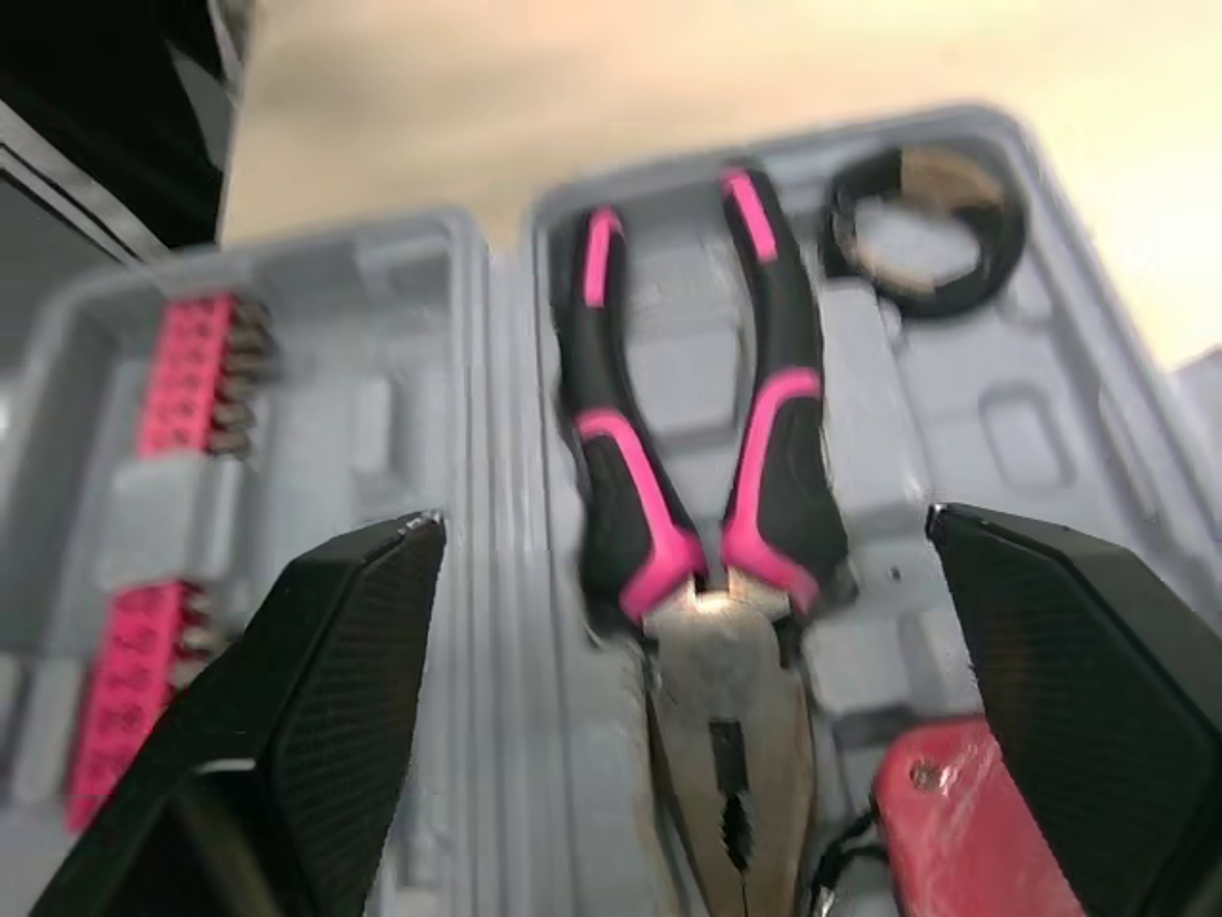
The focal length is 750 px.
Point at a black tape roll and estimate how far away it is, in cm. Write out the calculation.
Pixel: (936, 180)
Endpoints: (831, 183), (1010, 272)
Apparent size = √((1010 − 831)² + (272 − 183)²) = 200 px
True size ≈ 4.6 cm
Depth = focal length × true size ÷ apparent size = 750 × 4.6 ÷ 200 = 17.2 cm
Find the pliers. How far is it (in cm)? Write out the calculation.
Pixel: (722, 660)
Endpoints: (581, 562), (842, 530)
Apparent size = √((842 − 581)² + (562 − 530)²) = 263 px
True size ≈ 4.9 cm
Depth = focal length × true size ÷ apparent size = 750 × 4.9 ÷ 263 = 14.0 cm
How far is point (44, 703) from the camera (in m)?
0.15
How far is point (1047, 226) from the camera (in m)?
0.16
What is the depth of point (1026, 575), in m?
0.08
